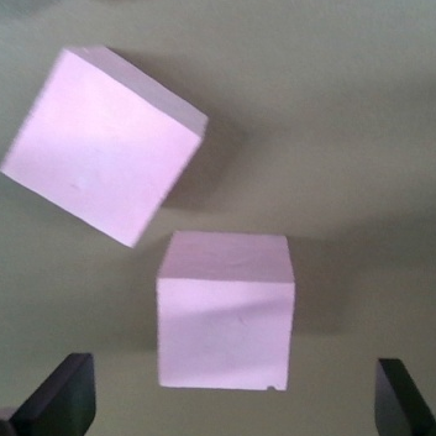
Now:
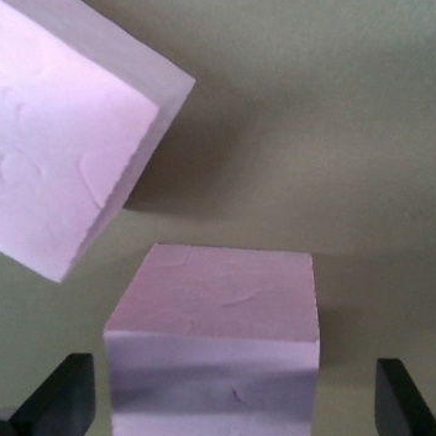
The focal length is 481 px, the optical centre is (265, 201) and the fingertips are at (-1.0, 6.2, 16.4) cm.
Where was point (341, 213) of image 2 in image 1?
[305, 206]
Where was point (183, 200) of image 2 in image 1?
[197, 199]
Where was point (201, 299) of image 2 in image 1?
[216, 261]
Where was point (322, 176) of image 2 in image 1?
[293, 181]
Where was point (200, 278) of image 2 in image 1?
[213, 250]
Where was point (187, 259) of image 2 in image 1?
[202, 240]
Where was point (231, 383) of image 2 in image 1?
[237, 312]
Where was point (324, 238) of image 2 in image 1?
[294, 224]
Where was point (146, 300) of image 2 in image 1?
[180, 262]
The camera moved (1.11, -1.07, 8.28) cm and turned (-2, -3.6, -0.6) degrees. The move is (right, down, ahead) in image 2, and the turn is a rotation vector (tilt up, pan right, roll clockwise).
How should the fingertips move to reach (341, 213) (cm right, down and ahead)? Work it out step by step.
Match in image 1: (305, 206)
Lens distortion: small
Corrected for the turn = (305, 206) rotated by (2, 3.6, 0.6) degrees = (336, 190)
Parallax in y = 190 − 213 = -23 px
Pixels from centre = 190 − 201 = -11 px
Depth = (focal length × move down − pixels from centre × move ahead) ÷ parallax = (481 × (-1.07) − (-11) × 8.28) ÷ (-23) = (-514.67 − (-91.08)) ÷ (-23) = -423.59 ÷ (-23) = 18.4 cm
Right of the camera = (x − centre x) × depth ÷ focal length = (341 − 265) × 18.4 ÷ 481 = 2.9 cm
Down from the camera = (y − centre y) × depth ÷ focal length = (213 − 201) × 18.4 ÷ 481 = 0.5 cm
Offset = (right, down, depth) − fingertips = (2.9, 0.5, 18.4) − (-1.0, 6.2, 16.4) = (3.9, -5.7, 2.0) cm
Between the fingers? no
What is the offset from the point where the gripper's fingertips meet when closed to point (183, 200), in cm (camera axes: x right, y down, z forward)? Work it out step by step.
Match in image 1: (197, 199)
Lens distortion: small
Corrected for the turn = (197, 199) rotated by (2, 3.6, 0.6) degrees = (228, 182)
Parallax in x = 228 − 183 = 45 px
Pixels from centre = 228 − 265 = -37 px
Depth = (focal length × move right − pixels from centre × move ahead) ÷ parallax = (481 × 1.11 − (-37) × 8.28) ÷ 45 = (533.91 − (-306.36)) ÷ 45 = 840.27 ÷ 45 = 18.7 cm
Right of the camera = (x − centre x) × depth ÷ focal length = (183 − 265) × 18.7 ÷ 481 = -3.2 cm
Down from the camera = (y − centre y) × depth ÷ focal length = (200 − 201) × 18.7 ÷ 481 = 0.0 cm
Offset = (right, down, depth) − fingertips = (-3.2, 0.0, 18.7) − (-1.0, 6.2, 16.4) = (-2.2, -6.2, 2.3) cm
Between the fingers? no
